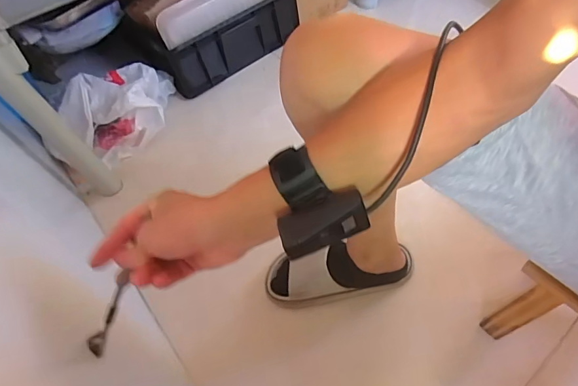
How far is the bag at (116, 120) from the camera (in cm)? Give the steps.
Edges: (88, 147), (164, 72)
Real size ≈ 25.3 cm
Size in pixels = √((164 - 88)² + (147 - 72)²) = 107 px
Focal length ≈ 410 px
Depth = focal length · real size / size in pixels = 410 · 25.3 / 107 = 96.9 cm
